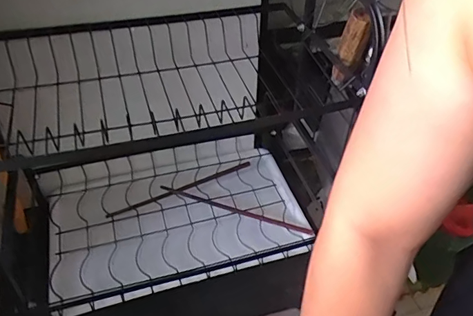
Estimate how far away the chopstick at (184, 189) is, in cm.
69.8
